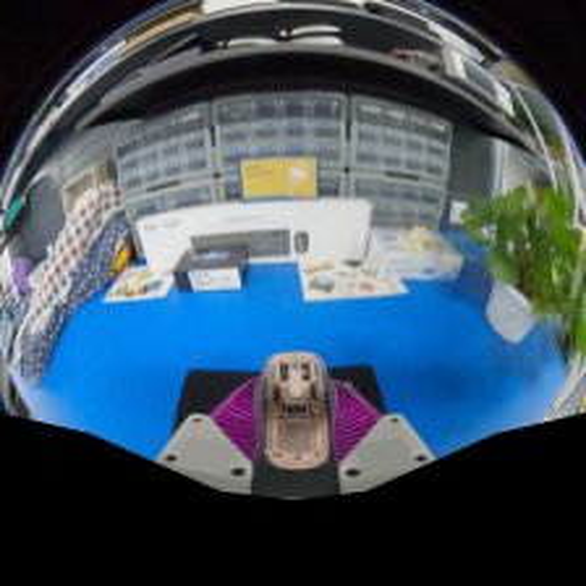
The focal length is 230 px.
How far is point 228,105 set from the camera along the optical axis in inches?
13.53

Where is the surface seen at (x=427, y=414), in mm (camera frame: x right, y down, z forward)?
(173, 157, 224)

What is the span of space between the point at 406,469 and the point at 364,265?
483 mm

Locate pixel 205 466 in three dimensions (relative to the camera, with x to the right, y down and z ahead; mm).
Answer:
(-33, 65, 60)

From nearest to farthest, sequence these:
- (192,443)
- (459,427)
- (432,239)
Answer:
(192,443) < (459,427) < (432,239)

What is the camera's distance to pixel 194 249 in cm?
47.4

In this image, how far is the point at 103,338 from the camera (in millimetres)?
332

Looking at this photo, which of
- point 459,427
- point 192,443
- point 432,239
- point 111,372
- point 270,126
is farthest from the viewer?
point 432,239

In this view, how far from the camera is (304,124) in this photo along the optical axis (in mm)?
387

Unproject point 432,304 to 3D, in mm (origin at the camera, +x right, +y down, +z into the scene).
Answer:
(276, 25, 392)

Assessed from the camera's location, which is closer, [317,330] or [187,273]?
[317,330]

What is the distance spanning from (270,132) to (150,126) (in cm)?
29.9

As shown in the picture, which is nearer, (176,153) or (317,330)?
(317,330)

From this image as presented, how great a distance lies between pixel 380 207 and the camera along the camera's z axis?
0.514m

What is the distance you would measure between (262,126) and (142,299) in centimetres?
45.7

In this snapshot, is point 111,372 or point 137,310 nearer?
point 111,372

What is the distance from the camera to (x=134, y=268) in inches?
21.23

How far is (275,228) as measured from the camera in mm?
468

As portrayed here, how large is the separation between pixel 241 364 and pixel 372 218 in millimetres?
456

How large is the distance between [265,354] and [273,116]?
1.511 feet

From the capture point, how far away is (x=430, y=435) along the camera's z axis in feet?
0.654

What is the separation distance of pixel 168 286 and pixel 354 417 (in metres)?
0.480

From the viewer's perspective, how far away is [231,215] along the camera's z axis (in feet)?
1.462
